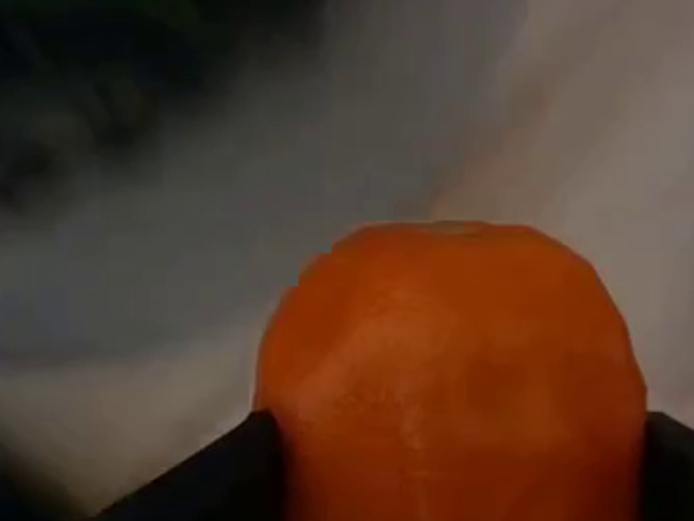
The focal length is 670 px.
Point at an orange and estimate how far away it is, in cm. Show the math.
Pixel: (449, 386)
Edges: (287, 445), (641, 445)
Apparent size = 641 − 287 = 354 px
Actual size ≈ 5.2 cm
Depth = focal length × actual size / apparent size = 670 × 5.2 / 354 = 9.8 cm
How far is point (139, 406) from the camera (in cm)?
26.9
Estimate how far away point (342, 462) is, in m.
0.094
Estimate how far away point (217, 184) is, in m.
0.248
